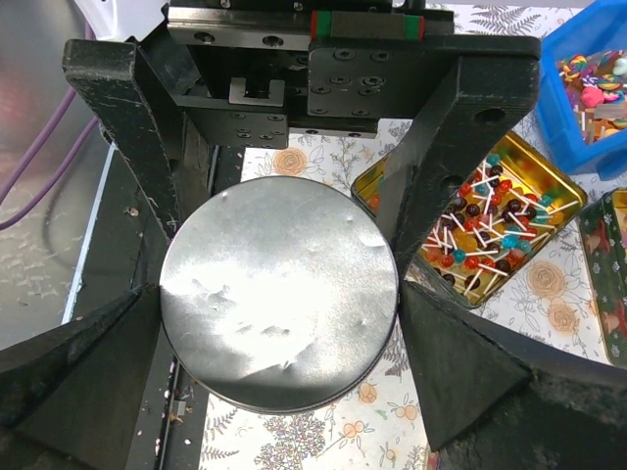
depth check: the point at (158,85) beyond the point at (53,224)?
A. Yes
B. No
B
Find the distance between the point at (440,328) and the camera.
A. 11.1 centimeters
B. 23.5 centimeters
A
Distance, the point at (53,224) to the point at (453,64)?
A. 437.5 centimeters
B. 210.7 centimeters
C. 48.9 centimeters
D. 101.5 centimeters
C
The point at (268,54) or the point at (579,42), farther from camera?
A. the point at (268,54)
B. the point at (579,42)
B
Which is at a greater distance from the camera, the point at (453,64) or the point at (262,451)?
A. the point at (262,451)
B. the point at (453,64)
A
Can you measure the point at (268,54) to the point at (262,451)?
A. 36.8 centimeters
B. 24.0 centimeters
A
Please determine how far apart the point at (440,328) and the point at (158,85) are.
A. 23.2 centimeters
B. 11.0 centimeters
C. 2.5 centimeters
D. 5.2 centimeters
B
